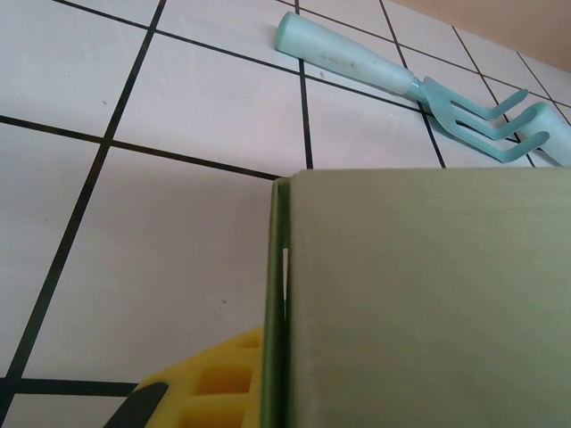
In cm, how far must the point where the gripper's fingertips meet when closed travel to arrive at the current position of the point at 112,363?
6.0

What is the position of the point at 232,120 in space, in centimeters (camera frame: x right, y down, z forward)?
(-2.8, -5.2, 19.3)

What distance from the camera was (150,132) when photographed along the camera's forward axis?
0.556ft

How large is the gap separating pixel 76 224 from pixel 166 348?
5.8 centimetres

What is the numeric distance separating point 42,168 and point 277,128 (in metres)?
0.116

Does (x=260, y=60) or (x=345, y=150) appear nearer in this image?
(x=345, y=150)

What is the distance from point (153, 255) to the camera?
0.445 ft

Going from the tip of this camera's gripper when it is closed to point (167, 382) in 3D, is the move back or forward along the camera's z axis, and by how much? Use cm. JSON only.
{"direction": "back", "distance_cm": 3.0}

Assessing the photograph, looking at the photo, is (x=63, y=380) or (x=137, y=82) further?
(x=137, y=82)

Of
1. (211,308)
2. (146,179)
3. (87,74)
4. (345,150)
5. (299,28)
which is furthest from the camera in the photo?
(299,28)

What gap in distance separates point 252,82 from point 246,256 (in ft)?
0.401

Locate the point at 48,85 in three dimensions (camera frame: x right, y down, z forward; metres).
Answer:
(-0.111, -0.062, 0.165)

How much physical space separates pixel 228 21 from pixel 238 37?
0.019 metres

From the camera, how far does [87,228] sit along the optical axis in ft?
0.436

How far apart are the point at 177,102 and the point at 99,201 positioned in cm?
7.4

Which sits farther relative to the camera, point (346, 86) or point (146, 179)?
point (346, 86)

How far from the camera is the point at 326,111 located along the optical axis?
0.228 m

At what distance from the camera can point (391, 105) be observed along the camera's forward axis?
260mm

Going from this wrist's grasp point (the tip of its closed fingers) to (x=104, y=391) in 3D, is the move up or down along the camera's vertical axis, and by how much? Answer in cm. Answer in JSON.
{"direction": "down", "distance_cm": 1.9}

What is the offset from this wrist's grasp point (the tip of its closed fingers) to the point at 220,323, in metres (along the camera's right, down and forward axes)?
(-0.025, 0.005, 0.036)

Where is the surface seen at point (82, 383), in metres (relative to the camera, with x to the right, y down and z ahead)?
(-0.061, 0.051, 0.106)

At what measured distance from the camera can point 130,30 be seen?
208 mm

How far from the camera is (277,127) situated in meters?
0.202

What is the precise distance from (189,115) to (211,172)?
39 millimetres

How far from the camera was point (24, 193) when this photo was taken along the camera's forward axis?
132 millimetres

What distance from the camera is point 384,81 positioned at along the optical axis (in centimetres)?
25.4

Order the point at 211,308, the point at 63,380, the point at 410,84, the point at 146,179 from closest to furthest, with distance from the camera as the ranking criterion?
the point at 63,380 < the point at 211,308 < the point at 146,179 < the point at 410,84
